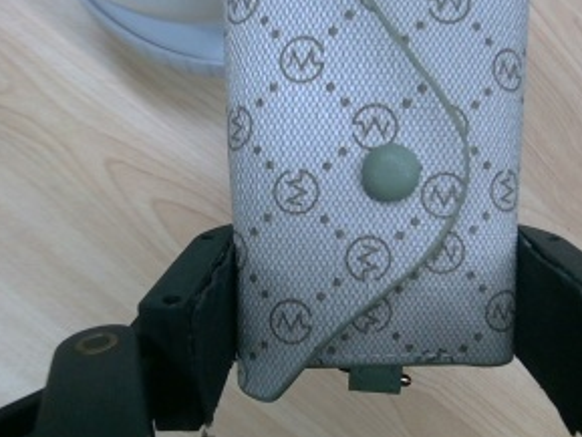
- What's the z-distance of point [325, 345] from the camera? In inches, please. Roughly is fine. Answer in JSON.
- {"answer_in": 3}
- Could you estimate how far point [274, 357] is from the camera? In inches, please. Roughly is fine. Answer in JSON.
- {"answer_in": 3}
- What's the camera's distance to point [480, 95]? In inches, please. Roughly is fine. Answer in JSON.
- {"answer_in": 3}
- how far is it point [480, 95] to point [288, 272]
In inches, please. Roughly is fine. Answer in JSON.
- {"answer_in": 2}
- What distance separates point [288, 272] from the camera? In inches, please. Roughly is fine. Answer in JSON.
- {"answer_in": 3}
